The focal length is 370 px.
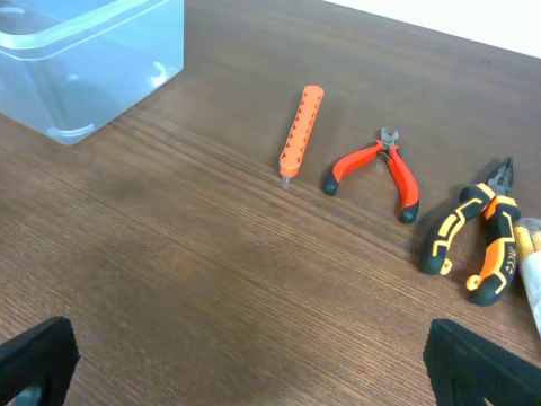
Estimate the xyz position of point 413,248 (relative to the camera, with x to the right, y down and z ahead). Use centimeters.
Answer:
(10.4, 3.3, 27.4)

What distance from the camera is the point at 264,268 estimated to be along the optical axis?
0.816 feet

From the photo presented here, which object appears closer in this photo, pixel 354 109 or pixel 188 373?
pixel 188 373

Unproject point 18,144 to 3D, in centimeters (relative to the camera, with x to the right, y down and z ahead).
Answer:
(-21.6, -5.0, 29.9)

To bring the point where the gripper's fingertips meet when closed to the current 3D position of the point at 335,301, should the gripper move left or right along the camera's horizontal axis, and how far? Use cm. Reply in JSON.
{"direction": "right", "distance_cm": 4.8}

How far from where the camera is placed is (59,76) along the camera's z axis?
257 mm

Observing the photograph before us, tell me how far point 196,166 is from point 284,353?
0.542ft

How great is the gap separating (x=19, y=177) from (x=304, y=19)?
421 millimetres

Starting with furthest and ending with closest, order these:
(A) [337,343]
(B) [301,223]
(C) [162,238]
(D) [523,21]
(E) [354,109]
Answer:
(D) [523,21], (E) [354,109], (B) [301,223], (C) [162,238], (A) [337,343]

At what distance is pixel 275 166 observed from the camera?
315 mm

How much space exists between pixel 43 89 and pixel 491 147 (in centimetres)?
39.6

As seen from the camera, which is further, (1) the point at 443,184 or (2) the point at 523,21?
(2) the point at 523,21

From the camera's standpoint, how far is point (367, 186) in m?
0.312

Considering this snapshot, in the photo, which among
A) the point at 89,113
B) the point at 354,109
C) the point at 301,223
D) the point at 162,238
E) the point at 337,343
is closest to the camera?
the point at 337,343

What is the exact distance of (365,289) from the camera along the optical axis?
9.74 inches

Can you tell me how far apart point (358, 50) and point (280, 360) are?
403 millimetres

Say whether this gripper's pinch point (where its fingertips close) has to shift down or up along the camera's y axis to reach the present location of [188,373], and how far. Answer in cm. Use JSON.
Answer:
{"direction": "down", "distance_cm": 6.0}

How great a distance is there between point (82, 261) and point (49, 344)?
17.3 cm

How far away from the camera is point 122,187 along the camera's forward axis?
11.06 inches

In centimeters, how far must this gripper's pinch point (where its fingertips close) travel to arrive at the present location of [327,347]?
14.0

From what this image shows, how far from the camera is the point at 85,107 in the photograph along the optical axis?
295 millimetres

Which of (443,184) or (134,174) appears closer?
(134,174)

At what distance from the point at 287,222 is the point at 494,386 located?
20.8 cm

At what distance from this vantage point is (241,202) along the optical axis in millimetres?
285

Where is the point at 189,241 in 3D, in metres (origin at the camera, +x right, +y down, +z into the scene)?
(-0.057, 0.028, 0.256)

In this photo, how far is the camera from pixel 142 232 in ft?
0.841

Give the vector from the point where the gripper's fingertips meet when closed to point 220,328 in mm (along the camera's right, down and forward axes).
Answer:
(-24, 41, 123)
